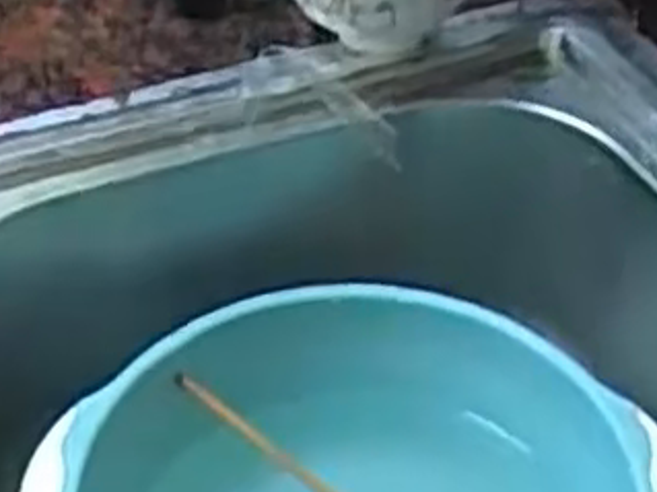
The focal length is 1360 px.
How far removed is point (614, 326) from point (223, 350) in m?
0.248

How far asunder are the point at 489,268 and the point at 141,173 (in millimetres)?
230

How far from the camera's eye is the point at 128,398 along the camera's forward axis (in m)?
0.743

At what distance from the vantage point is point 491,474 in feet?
2.458

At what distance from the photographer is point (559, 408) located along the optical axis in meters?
0.717

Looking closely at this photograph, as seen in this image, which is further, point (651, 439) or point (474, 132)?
point (474, 132)

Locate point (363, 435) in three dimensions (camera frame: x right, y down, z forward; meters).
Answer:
(0.019, 0.105, 0.765)

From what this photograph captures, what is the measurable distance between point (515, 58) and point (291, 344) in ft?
0.701

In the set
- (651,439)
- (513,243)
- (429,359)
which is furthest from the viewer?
(513,243)

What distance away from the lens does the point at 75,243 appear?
29.13 inches

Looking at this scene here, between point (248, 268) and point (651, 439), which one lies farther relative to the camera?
point (248, 268)

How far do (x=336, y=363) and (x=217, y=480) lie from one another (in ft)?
0.297

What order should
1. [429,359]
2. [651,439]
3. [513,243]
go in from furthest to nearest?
1. [513,243]
2. [429,359]
3. [651,439]

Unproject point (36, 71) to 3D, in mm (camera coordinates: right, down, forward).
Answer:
(-171, -102, 792)

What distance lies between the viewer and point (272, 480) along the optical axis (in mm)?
743

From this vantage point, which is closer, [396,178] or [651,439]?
[651,439]

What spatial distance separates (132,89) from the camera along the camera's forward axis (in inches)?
29.82

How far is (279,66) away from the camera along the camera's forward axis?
30.80 inches

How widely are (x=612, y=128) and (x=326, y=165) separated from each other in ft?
0.519

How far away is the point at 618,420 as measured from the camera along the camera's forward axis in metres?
0.692

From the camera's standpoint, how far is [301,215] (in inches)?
30.89

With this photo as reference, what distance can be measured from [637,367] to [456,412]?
0.166 meters

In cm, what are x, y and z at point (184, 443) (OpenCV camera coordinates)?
(-7.8, 10.7, 74.9)
